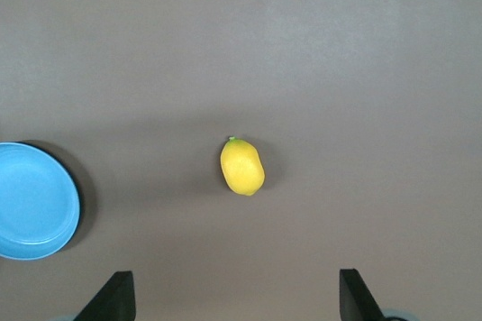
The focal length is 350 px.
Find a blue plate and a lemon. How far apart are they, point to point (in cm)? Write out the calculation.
Blue plate: pixel (25, 204), depth ≈ 57.2 cm
Lemon: pixel (241, 166), depth ≈ 50.7 cm
Difference across the image ≈ 36.8 cm
Depth difference = 57.2 - 50.7 = 6.5 cm
Distance = sqrt(difference across the image^2 + depth difference^2) = sqrt(36.8^2 + 6.5^2) = 37.4 cm
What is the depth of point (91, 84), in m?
0.539
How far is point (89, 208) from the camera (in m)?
0.582
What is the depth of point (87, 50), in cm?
52.8
